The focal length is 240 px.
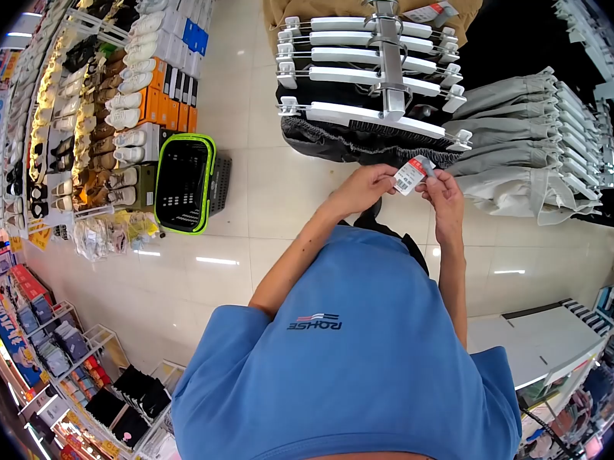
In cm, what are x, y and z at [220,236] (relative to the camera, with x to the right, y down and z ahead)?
(-63.3, 4.6, 165.3)

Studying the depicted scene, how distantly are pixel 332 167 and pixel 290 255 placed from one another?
1107 mm

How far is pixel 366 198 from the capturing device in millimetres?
391

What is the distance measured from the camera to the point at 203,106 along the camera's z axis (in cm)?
159.6

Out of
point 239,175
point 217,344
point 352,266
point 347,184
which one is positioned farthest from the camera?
point 239,175

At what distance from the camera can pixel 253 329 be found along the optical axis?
29.8 centimetres

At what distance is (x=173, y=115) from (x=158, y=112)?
190mm

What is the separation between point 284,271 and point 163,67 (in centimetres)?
155.3

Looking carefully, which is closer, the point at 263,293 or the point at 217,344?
the point at 217,344

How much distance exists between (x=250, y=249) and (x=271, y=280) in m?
1.270

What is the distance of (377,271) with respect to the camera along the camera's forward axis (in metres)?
0.337

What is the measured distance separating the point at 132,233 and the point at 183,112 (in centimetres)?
95.1

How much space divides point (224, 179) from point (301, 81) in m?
1.168

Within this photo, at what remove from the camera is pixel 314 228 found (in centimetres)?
39.0

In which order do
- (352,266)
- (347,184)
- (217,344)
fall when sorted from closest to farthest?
(217,344), (352,266), (347,184)

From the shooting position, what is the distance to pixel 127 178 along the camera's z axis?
94.8 centimetres

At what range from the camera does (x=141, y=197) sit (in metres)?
1.027

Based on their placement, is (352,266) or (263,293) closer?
(352,266)

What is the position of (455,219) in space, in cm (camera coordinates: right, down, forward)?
(26.7, -1.9, 36.4)

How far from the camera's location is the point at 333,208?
385 millimetres

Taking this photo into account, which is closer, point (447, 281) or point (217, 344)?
point (217, 344)

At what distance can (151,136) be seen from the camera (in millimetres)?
1089

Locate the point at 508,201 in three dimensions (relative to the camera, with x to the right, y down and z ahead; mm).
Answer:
(696, -100, 589)
